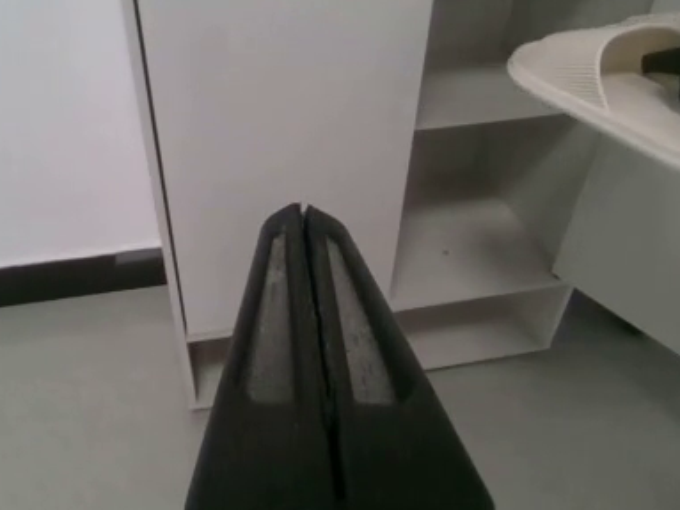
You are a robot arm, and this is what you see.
Q: Compared with the cabinet near [293, 103], is the spot at pixel [432, 233] closer to the camera? Reply YES or NO.
A: NO
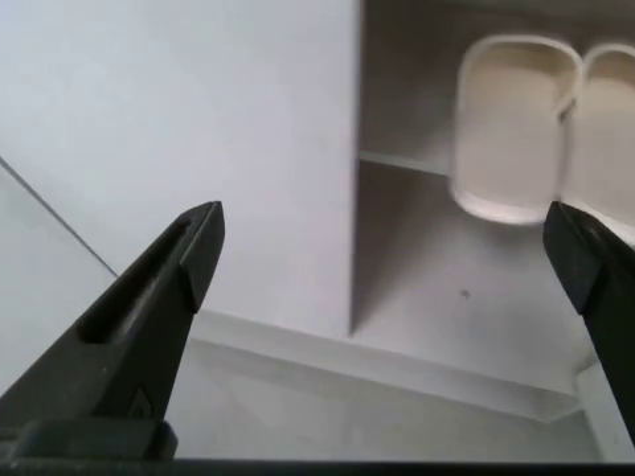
Q: Compared with the spot at pixel [58, 250], is the spot at pixel [151, 278] closer to the camera? Reply YES or NO.
A: YES
